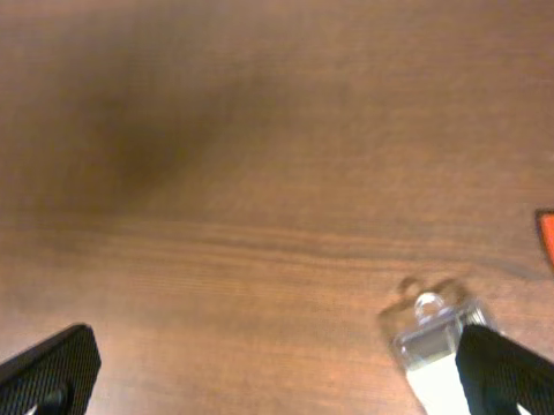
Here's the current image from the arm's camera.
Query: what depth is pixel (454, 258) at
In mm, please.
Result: 295
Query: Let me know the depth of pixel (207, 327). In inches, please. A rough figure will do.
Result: 13
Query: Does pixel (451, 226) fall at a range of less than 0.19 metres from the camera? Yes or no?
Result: no
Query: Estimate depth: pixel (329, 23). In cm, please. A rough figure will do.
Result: 36
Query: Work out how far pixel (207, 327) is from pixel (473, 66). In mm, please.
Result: 323
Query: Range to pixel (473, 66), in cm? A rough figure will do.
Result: 33
